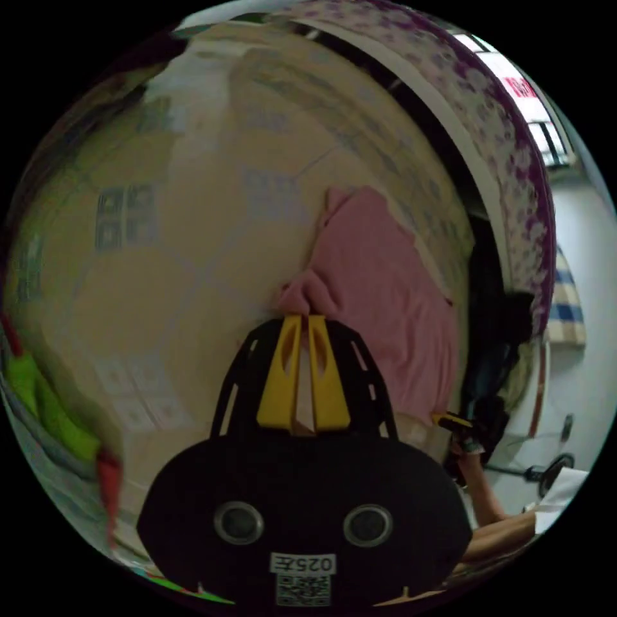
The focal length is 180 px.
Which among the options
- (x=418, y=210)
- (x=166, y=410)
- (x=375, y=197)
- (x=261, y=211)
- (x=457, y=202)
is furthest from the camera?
(x=457, y=202)

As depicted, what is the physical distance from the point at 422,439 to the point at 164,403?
0.514 meters

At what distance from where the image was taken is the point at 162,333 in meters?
0.111

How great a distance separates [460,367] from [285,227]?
72.1cm

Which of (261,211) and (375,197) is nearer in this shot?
(261,211)

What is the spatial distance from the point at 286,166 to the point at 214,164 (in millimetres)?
86

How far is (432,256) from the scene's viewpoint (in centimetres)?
38.3

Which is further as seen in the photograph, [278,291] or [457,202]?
[457,202]

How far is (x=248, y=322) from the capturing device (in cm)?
14.6

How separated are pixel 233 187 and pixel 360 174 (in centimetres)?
22.7

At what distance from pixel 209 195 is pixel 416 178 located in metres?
0.595

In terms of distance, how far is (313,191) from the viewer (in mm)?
192

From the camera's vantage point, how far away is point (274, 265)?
6.36 inches

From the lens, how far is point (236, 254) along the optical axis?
14.4 centimetres

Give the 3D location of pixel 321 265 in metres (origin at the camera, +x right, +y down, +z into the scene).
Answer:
(0.009, -0.053, 0.193)

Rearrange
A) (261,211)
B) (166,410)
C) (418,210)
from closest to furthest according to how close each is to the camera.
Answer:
(166,410)
(261,211)
(418,210)

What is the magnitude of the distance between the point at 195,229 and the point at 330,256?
14.4cm

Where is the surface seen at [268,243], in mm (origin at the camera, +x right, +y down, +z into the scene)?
(-42, -67, 160)

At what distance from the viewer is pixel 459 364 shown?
495mm

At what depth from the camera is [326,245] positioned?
20.0 cm

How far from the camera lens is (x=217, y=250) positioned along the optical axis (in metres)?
0.136

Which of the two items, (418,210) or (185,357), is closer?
(185,357)

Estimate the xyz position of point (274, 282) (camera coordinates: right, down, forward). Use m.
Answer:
(-0.035, -0.029, 0.161)
